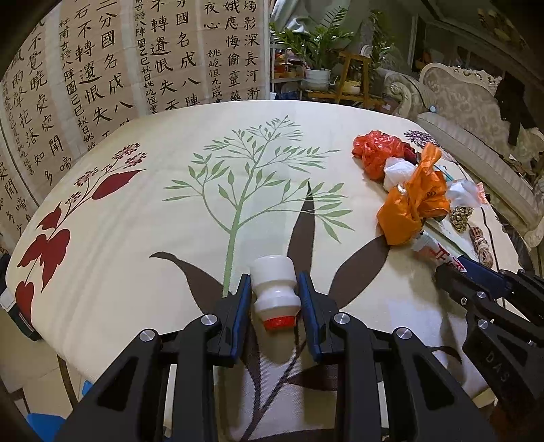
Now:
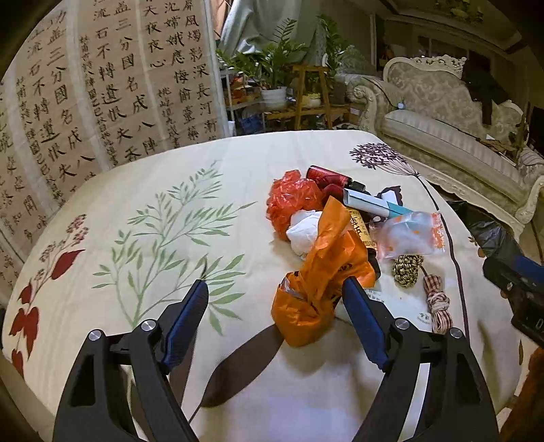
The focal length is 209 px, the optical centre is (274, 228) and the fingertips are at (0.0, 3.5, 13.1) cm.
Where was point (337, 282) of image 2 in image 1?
[426, 203]
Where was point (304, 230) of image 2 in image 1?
[399, 169]
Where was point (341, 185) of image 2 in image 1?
[411, 151]
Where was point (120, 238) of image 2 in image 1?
[199, 159]
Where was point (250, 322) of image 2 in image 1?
[361, 233]
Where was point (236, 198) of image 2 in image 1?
[321, 144]
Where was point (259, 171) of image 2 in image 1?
[336, 129]
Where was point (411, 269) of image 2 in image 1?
[464, 217]
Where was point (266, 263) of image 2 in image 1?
[363, 193]
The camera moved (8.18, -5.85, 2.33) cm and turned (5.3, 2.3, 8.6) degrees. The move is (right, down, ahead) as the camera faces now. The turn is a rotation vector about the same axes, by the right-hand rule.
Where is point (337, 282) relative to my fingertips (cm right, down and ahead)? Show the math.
In image 1: (426, 203)
Lens distortion: too large to triangulate
Depth: about 11.9 cm
Right of the camera: about 3.8 cm
Down from the camera: about 3.2 cm
From the fingertips = (right, down, depth) - fingertips = (3.8, 3.2, 11.9) - (0.0, 3.5, 13.1) = (3.8, -0.3, -1.2) cm
Would closing now pinch that exact spot? maybe
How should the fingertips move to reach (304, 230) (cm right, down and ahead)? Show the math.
In image 1: (399, 169)
Lens distortion: too large to triangulate
Depth: about 15.2 cm
Right of the camera = (x - centre x) * depth / focal length = (304 - 274) * 15.2 / 209 = 2.2 cm
Down from the camera = (y - centre y) * depth / focal length = (230 - 228) * 15.2 / 209 = 0.1 cm
From the fingertips = (right, down, depth) - fingertips = (2.2, 0.1, 15.2) - (0.0, 3.5, 13.1) = (2.2, -3.4, 2.1) cm
Would closing now pinch that exact spot? no
